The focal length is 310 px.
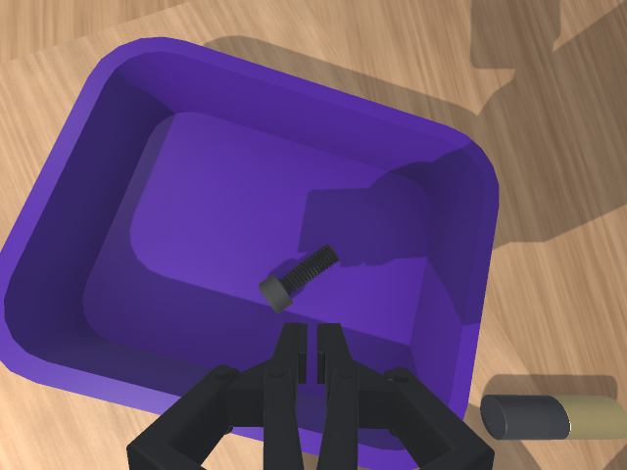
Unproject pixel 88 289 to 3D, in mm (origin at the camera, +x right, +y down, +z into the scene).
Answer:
(-117, 28, 164)

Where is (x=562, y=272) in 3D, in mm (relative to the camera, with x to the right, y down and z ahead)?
(158, 24, 199)

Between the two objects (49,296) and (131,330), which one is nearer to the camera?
(49,296)

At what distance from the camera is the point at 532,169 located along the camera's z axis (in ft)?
0.691

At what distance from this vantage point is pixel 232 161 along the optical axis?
0.185 m

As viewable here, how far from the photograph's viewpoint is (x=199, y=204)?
0.179 m

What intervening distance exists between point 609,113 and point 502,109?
8.4 cm

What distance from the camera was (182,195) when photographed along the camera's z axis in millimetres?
178

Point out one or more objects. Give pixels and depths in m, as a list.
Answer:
- bolt (296, 278): 0.163 m
- battery (553, 417): 0.161 m
- bin (232, 209): 0.180 m

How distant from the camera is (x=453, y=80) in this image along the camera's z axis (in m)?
0.217

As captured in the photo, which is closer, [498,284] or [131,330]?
[131,330]

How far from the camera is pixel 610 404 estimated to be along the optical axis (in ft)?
0.553

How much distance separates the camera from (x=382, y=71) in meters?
0.212

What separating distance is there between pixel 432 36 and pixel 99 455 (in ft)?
1.045

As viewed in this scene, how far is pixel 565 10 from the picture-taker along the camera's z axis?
240 mm

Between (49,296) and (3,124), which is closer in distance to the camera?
(49,296)

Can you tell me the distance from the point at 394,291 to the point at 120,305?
0.488ft

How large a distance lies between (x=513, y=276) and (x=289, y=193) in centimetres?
14.7
